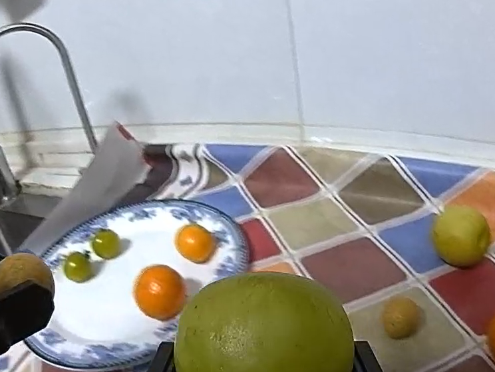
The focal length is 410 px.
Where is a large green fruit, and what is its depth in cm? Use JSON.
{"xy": [263, 357], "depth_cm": 9.1}
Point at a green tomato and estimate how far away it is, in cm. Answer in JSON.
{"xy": [104, 243], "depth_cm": 36.6}
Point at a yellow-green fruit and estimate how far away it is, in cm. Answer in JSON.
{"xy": [458, 231], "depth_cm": 28.8}
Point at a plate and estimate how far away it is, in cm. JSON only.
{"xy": [96, 330], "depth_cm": 30.0}
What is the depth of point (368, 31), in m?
0.34
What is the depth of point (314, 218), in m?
0.39
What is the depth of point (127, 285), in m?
0.34
